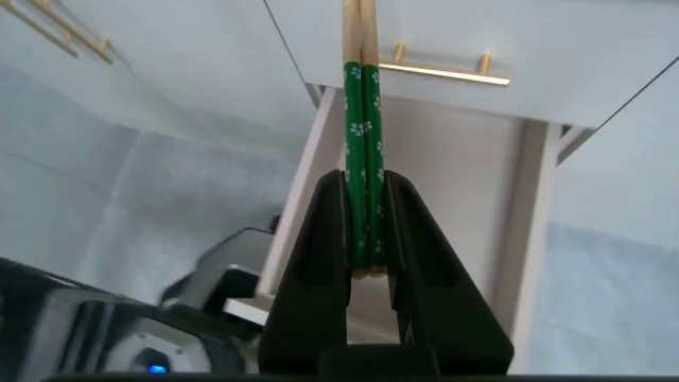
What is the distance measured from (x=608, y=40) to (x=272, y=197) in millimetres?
919

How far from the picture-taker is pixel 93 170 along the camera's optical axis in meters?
1.153

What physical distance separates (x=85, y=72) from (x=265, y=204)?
0.553 metres

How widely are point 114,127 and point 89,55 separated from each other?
0.620 metres

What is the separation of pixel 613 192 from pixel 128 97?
1.009 m

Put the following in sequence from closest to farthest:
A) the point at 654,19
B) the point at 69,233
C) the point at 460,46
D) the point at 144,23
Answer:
the point at 654,19 < the point at 460,46 < the point at 144,23 < the point at 69,233

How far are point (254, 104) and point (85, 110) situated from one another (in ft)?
2.478

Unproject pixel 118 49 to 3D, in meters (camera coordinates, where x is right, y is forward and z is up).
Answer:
(-0.360, 0.567, 0.230)

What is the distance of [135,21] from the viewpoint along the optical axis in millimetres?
468

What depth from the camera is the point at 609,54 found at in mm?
294

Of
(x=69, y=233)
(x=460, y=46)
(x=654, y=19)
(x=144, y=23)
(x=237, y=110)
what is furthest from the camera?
(x=69, y=233)

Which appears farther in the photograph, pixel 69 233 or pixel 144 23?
pixel 69 233

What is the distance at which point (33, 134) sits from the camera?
3.127ft

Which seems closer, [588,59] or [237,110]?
[588,59]

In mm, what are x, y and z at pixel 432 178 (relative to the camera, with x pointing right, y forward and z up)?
(157, 577, 18)

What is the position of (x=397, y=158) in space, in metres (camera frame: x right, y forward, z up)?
(0.099, 0.581, 0.052)

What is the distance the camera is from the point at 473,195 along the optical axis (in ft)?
1.828

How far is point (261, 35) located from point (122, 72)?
41.6 cm

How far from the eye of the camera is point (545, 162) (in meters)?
0.418

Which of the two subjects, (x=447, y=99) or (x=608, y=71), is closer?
(x=608, y=71)

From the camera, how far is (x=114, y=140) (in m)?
1.190

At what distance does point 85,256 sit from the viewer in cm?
119.5

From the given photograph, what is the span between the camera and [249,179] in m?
1.108
